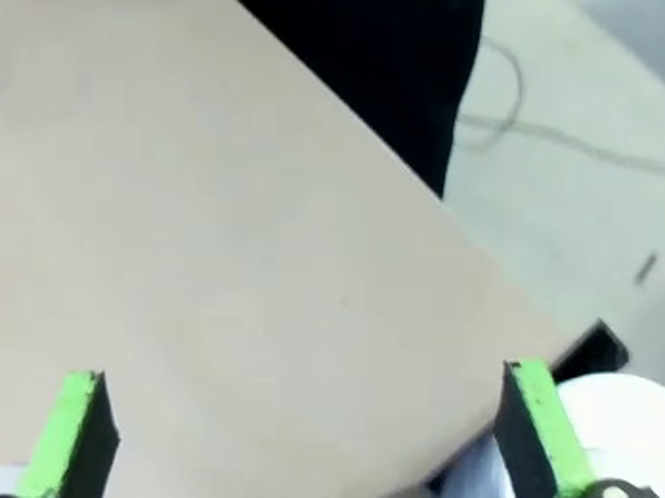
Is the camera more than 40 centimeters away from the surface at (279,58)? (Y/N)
Y.

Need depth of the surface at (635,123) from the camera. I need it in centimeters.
About 159 centimeters.

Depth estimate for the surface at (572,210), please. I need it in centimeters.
About 149 centimeters.

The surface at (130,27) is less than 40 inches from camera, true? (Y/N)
Y.

